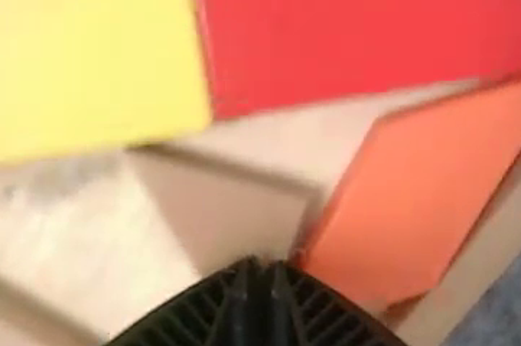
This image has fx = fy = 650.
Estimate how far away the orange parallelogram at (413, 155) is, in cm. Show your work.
True size ~ 2.9 cm
Endpoints: (371, 127), (487, 204)
Size in pixels = sqrt((487 - 371)**2 + (204 - 127)**2) = 139 px
Distance from the camera = focal length * true size / size in pixels = 650 * 2.9 / 139 = 13.6 cm
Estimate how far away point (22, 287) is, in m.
0.130
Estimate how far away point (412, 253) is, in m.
0.135
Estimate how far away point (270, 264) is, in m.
0.131
